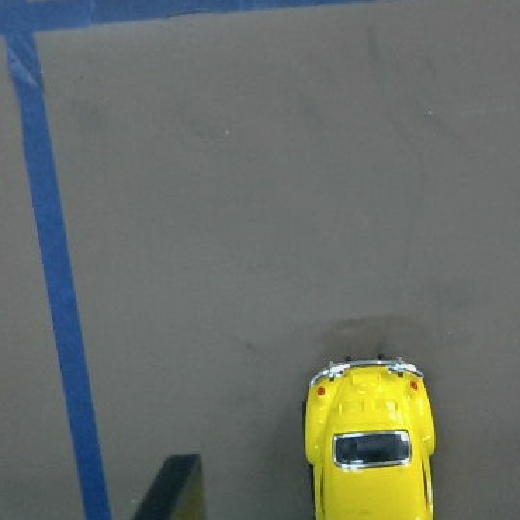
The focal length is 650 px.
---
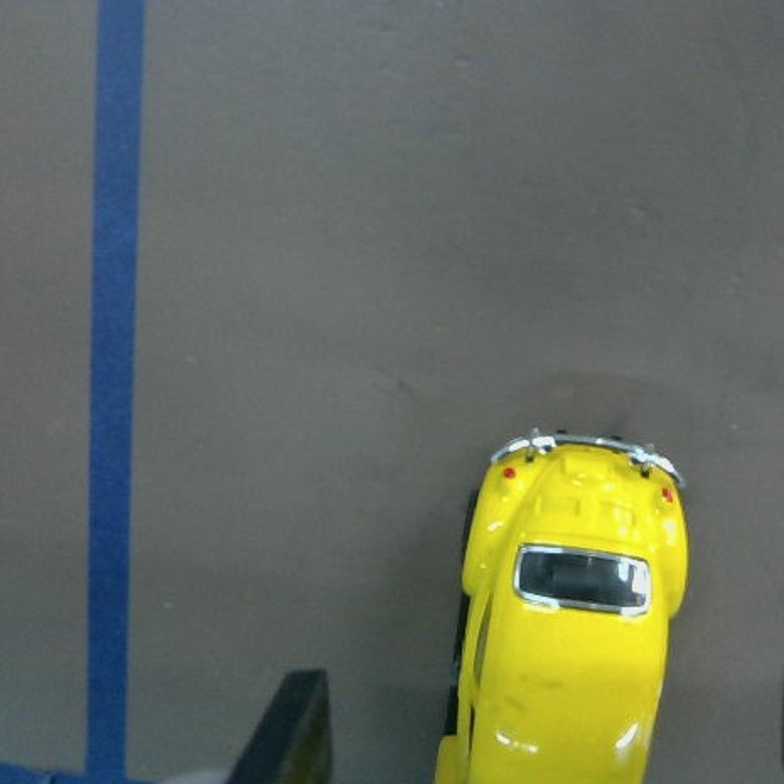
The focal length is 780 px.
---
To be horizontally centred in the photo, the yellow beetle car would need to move left.
